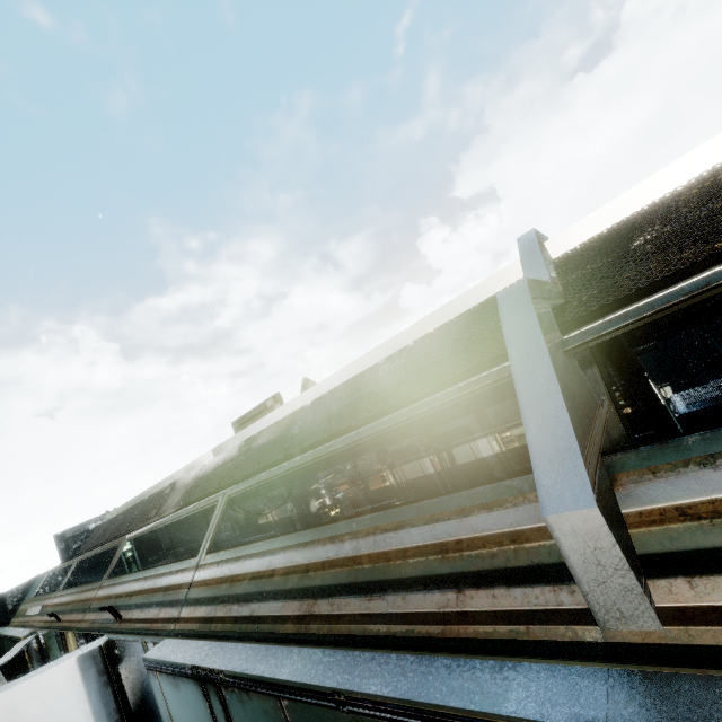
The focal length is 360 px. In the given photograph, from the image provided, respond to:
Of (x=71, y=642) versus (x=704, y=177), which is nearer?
(x=704, y=177)

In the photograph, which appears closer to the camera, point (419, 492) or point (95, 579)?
point (419, 492)

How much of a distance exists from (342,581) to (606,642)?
137 centimetres

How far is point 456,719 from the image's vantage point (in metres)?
1.22

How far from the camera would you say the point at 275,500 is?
1558cm

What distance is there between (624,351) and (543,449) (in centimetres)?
541

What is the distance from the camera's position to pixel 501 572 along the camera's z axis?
1.52m

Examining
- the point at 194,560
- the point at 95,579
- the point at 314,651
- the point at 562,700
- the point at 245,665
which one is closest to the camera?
the point at 562,700

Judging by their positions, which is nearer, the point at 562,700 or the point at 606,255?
the point at 562,700

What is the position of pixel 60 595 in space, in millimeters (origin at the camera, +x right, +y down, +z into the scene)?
(-6262, 4876, 7520)

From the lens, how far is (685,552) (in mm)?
1152

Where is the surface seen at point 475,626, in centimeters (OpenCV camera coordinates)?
(47, 109, 148)

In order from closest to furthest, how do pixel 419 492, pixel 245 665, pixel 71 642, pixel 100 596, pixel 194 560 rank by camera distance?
pixel 245 665
pixel 194 560
pixel 100 596
pixel 71 642
pixel 419 492

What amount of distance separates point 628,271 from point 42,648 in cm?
1071

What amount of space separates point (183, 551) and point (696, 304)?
19263mm

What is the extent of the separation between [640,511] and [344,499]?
1067 cm

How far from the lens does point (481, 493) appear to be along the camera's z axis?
1.78m

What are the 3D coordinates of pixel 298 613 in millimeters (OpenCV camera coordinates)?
(-390, 1570, 2248)

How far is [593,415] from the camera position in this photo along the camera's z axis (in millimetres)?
1721

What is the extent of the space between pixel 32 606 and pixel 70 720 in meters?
7.87

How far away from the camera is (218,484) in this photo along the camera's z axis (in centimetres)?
622

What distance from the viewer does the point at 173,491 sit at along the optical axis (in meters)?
8.13

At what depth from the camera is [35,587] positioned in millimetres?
10539
